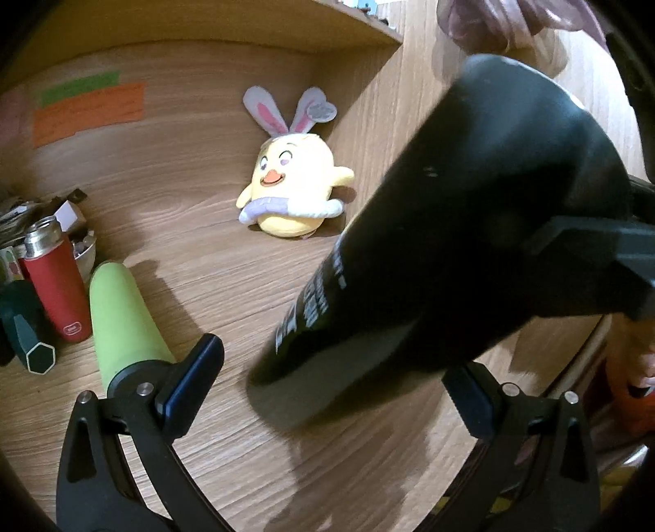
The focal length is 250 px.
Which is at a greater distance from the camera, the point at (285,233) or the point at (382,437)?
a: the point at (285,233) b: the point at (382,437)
a

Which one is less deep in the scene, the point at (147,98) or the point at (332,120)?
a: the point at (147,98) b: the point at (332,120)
a

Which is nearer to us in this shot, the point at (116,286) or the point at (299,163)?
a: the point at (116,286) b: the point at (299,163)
a

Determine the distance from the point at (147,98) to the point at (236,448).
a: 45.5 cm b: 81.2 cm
a

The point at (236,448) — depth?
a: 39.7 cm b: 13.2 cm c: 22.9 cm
b

